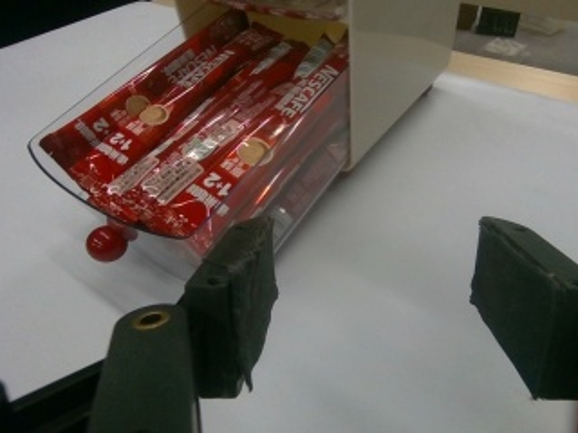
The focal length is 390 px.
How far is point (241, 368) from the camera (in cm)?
7.4
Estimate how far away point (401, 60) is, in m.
0.238
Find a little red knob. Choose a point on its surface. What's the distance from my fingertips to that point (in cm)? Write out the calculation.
Where the fingertips would meet: pixel (369, 239), depth: about 11.2 cm
Little red knob: pixel (107, 242), depth: about 18.0 cm
Ahead = object depth - fingertip depth = 18.0 - 11.2 = 6.8 cm
Right of the fingertips: about -11.5 cm
Down from the fingertips: about 0.6 cm
Straight-line distance = sqrt(ahead^2 + right^2 + down^2) = sqrt(6.8^2 + (-11.5)^2 + 0.6^2) = 13.4 cm
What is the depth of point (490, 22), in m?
2.059
